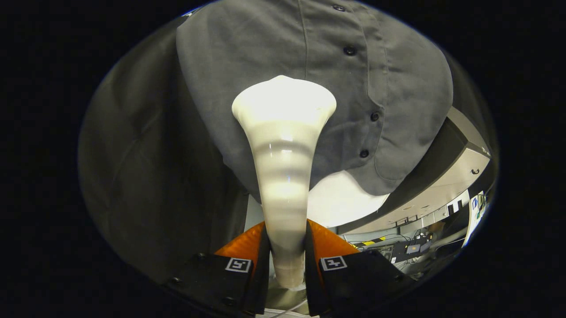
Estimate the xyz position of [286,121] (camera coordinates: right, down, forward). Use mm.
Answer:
(0, -39, 110)

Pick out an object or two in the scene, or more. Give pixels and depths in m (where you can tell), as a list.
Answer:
- cream flared plastic steamer [284, 145]: 0.109 m
- grey buttoned shirt [397, 88]

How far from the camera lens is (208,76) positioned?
0.128 meters

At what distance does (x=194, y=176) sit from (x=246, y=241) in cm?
96.3

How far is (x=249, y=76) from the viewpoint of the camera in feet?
0.459

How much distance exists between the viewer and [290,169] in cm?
10.9

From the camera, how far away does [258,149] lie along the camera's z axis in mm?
115

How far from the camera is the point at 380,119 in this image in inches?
6.65

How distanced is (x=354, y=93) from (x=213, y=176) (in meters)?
1.153

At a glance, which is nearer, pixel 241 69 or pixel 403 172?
pixel 241 69

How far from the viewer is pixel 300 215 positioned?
108 mm

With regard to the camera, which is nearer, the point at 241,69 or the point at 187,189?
the point at 241,69

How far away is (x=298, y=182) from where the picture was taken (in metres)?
0.111

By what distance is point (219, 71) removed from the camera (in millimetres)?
127

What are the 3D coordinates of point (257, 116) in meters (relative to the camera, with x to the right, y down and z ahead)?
(-0.025, -0.047, 0.114)

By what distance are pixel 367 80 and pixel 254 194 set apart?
32.5cm

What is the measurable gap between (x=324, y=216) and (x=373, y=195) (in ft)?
0.498
